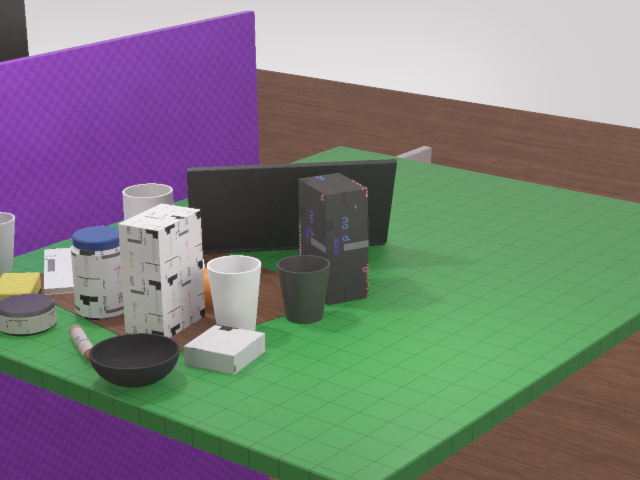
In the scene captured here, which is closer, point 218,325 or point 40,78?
point 218,325

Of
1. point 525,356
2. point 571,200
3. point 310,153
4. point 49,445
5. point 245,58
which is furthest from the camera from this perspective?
point 310,153

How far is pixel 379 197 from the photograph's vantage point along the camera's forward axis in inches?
86.88

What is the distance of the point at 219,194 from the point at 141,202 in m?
0.139

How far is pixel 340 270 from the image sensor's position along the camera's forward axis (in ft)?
6.704

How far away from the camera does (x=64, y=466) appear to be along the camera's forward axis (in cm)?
279.6

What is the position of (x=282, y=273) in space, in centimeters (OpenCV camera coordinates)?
(-5.3, 4.7, 196.5)

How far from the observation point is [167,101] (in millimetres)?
2826

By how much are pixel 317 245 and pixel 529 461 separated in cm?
157.5

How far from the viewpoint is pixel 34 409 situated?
270.3 centimetres

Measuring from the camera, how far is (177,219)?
6.314ft

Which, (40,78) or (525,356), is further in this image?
(40,78)

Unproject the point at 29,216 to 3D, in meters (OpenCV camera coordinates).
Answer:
(-0.541, -0.044, 2.600)

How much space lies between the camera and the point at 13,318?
195.0 centimetres

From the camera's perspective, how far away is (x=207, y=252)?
7.464 ft

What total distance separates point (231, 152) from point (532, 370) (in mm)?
1323

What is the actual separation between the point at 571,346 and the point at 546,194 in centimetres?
70.8
